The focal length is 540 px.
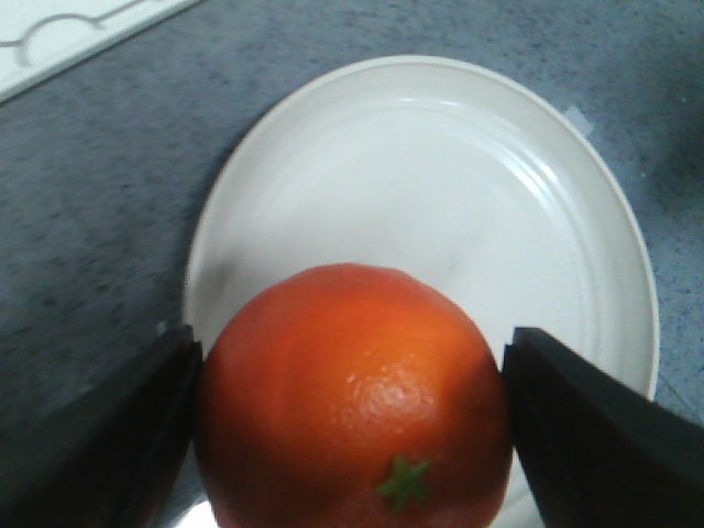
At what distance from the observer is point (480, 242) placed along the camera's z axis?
25.4 cm

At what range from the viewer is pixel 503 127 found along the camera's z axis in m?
0.26

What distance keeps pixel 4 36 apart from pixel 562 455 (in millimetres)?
225

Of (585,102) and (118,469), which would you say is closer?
(118,469)

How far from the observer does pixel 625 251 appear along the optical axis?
0.831 ft

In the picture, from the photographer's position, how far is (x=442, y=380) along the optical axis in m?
0.09

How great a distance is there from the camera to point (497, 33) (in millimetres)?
289

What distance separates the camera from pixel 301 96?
0.683 ft

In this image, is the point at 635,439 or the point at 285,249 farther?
the point at 285,249

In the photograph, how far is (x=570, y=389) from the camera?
84 millimetres

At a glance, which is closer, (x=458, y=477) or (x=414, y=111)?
(x=458, y=477)

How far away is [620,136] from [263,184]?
0.21 metres

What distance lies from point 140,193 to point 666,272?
265 mm

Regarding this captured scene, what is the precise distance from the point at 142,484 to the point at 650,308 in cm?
23.3

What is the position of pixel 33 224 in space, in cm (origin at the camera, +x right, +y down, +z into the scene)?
(-11.2, -0.5, 19.1)

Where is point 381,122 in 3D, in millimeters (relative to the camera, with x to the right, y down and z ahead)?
(12, -52, 238)

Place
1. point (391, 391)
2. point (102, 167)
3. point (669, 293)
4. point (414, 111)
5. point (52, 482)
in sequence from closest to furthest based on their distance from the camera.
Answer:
point (52, 482)
point (391, 391)
point (102, 167)
point (414, 111)
point (669, 293)

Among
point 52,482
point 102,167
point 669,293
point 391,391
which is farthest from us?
point 669,293

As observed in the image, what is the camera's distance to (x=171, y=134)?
21.5cm

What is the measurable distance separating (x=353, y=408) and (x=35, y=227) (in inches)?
6.18

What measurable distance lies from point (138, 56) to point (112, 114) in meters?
0.03

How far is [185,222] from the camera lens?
0.21 meters

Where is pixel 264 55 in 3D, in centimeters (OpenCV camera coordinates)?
(-3.9, -8.1, 23.8)
